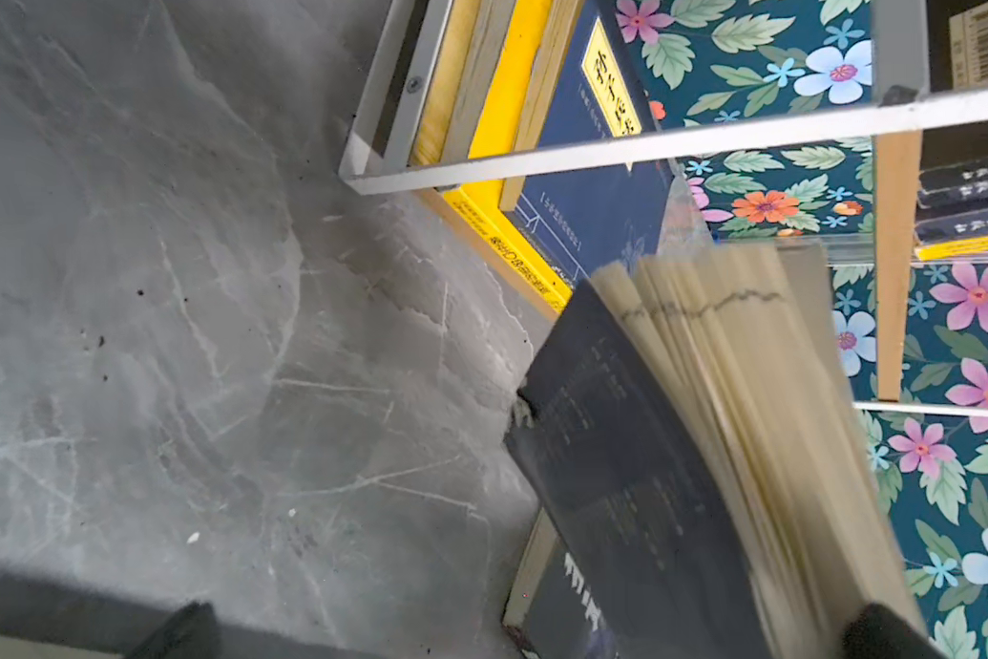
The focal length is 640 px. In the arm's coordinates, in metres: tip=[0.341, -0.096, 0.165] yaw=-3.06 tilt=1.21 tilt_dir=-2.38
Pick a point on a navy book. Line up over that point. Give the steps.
Navy book: pixel (591, 216)
Going straight down, the gripper lands at: (546, 636)
Gap right in the picture ≈ 0.219 m
Gap up in the picture ≈ 0.117 m
Picture right, in the arm's axes = (cos(yaw), sin(yaw)) = (cos(-3.06), sin(-3.06)) = (-0.997, -0.082)
Picture up, in the arm's axes = (-sin(yaw), cos(yaw)) = (0.082, -0.997)
Move = gap right × picture right + gap up × picture up = 0.219 × (-0.997, -0.082) + 0.117 × (0.082, -0.997) = (-0.209, -0.135) m
Target = tip + move = (0.341, -0.096) + (-0.209, -0.135) = (0.132, -0.231) m
Distance to move = √((-0.209)² + (-0.135)²) = 0.249 m
Lined up before the move (within 0.02 m)? 0.249 ≥ 0.02, so no
